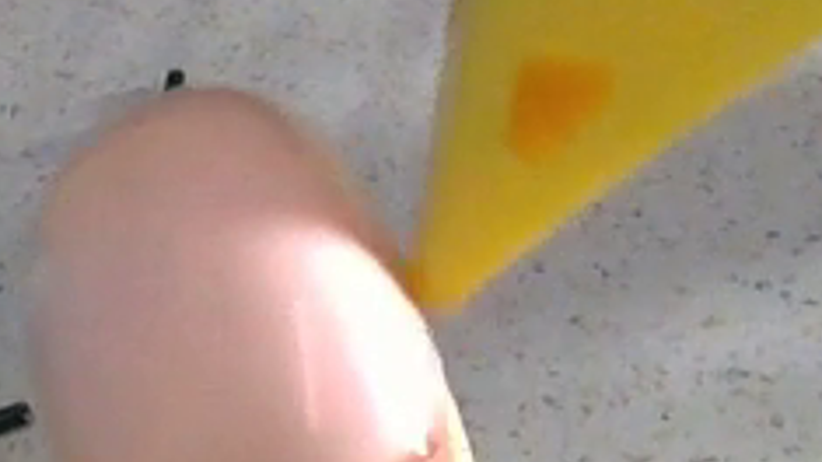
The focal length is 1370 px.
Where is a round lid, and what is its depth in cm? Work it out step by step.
Pixel: (236, 362)
Opposite edges: (37, 390), (392, 272)
Size in pixels = sqrt((392 - 37)^2 + (390 - 272)^2) = 374 px
True size ≈ 1.9 cm
Distance from the camera = focal length * true size / size in pixels = 1370 * 1.9 / 374 = 7.0 cm
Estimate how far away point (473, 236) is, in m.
0.08
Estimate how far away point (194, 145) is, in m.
0.07
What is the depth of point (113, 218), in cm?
7.1
